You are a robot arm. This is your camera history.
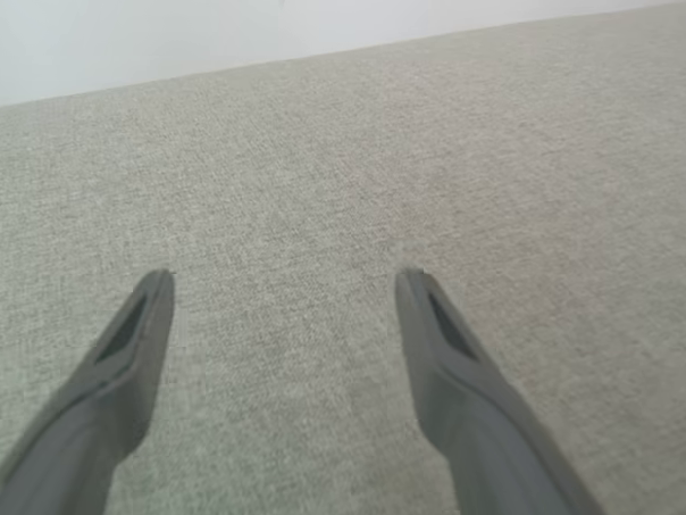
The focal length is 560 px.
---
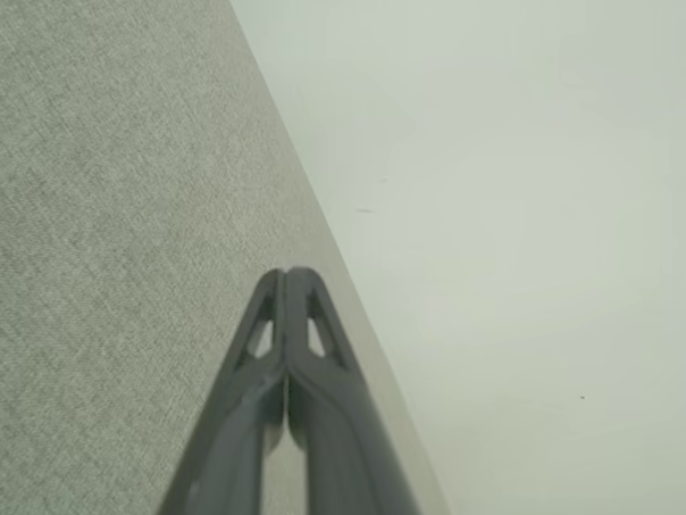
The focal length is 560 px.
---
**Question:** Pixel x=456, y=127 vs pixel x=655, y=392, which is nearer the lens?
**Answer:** That would be pixel x=456, y=127.

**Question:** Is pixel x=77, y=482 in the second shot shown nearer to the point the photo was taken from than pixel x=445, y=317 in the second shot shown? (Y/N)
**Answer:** Y

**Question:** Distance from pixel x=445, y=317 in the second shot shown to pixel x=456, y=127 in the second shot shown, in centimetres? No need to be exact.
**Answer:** That's roughly 25 cm.

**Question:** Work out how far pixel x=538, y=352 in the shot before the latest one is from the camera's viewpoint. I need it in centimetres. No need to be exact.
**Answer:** It's roughly 14 cm from the lens.

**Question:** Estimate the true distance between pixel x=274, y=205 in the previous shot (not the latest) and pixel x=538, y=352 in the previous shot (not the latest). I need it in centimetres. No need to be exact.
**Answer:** Approximately 9 cm.

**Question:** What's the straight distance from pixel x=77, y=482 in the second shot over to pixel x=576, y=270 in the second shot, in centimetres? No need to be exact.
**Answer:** Close to 64 cm.

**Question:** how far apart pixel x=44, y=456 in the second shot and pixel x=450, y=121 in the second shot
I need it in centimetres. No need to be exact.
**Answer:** Best guess: 55 cm.

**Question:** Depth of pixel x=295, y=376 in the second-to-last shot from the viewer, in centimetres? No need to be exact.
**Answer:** 13 cm, roughly.

